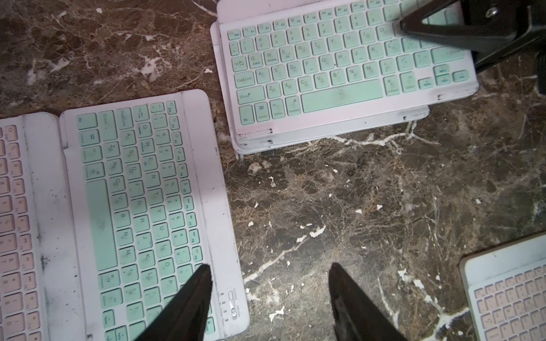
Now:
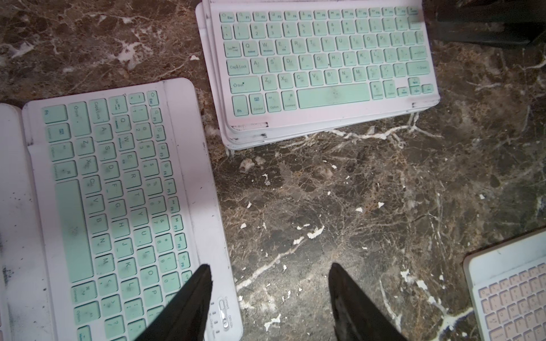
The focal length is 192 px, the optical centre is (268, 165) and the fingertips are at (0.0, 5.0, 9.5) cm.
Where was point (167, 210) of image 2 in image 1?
[182, 208]
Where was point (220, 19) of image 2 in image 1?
[228, 37]
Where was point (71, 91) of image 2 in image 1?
[100, 101]
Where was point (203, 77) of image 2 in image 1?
[216, 88]
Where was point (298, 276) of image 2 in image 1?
[301, 272]
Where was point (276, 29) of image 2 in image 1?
[280, 38]
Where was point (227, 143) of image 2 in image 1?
[237, 148]
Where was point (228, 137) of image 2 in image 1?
[237, 142]
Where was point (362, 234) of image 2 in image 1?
[361, 234]
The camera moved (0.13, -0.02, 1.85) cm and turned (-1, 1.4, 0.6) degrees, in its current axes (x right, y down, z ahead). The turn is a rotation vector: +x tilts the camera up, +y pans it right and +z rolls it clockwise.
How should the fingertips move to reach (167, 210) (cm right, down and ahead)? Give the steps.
Same point in image 1: (182, 208)
Lens distortion: small
With the camera's turn undone = (182, 208) rotated by (1, -1.4, -0.6) degrees = (177, 206)
Shift in x = 177 - 167 = 10 px
Pixels from centre = 177 - 268 = -91 px
Depth = (focal length * move right - pixels from centre * move ahead) / shift = (192 * 0.13 - (-91) * 1.85) / 10 = (24.96 - (-168.35)) / 10 = 193.31 / 10 = 19.3 cm
Right of the camera: about -10.2 cm
Down from the camera: about 4.2 cm
From the fingertips = (right, down, depth) - fingertips = (-10.2, 4.2, 19.3) - (0.0, 5.0, 9.5) = (-10.2, -0.8, 9.8) cm
If I closed now, would that point be between the fingertips? no
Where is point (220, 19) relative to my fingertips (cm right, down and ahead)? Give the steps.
Same point in image 1: (228, 37)
Lens distortion: small
With the camera's turn undone = (228, 37) rotated by (1, -1.4, -0.6) degrees = (221, 32)
Shift in y = 32 - 19 = 13 px
Pixels from centre = 32 - 165 = -133 px
Depth = (focal length * move down - pixels from centre * move ahead) / shift = (192 * (-0.02) - (-133) * 1.85) / 13 = (-3.84 - (-246.05)) / 13 = 242.21 / 13 = 18.6 cm
Right of the camera: about -4.7 cm
Down from the camera: about -13.3 cm
From the fingertips = (right, down, depth) - fingertips = (-4.7, -13.3, 18.6) - (0.0, 5.0, 9.5) = (-4.7, -18.3, 9.1) cm
If I closed now, would that point be between the fingertips? no
